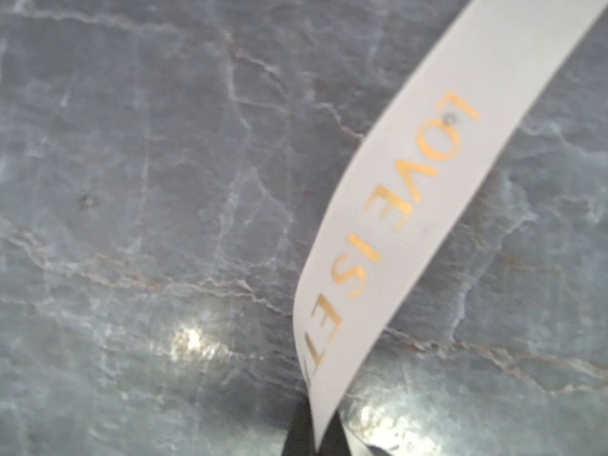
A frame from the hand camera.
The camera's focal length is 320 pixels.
What's the 3D distance pixel <514, 214> to pixel <416, 362>? -> 4.8 centimetres
Estimate the distance from the camera to pixel <199, 386>. -> 9.6 centimetres
distance camera pixel <155, 176> -> 8.8 centimetres
Tell me the distance between the camera and pixel <595, 184>. -> 8.4 centimetres
